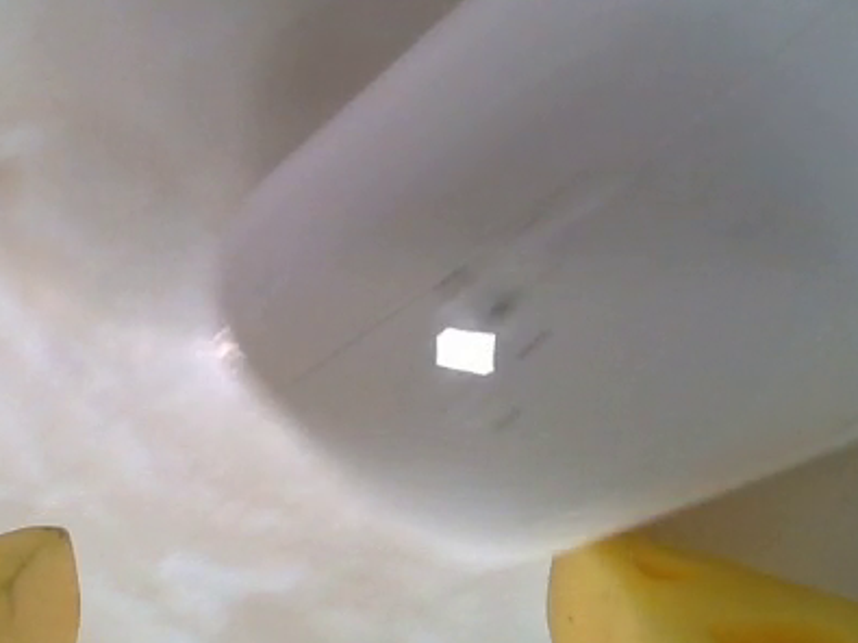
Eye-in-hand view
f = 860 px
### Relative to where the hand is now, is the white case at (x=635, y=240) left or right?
right

